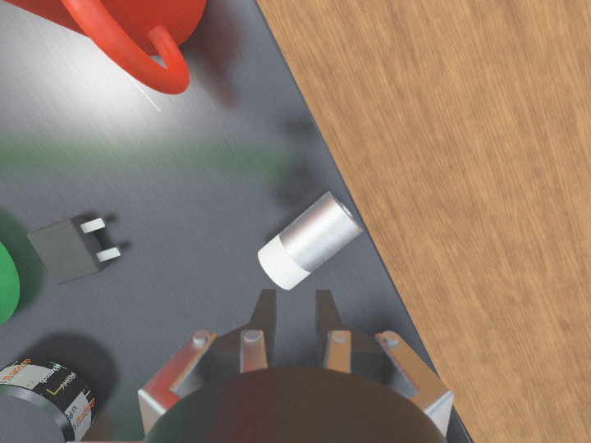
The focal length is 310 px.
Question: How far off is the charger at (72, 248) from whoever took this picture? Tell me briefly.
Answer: Roughly 209 millimetres.

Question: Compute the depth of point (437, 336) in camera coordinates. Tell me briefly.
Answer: It's about 1034 millimetres away.

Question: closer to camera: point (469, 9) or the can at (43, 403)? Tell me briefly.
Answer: The can at (43, 403) is the nearer one.

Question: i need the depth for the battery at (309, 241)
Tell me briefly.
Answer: Estimated at 185 millimetres.

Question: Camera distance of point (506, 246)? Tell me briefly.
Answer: Around 939 millimetres.

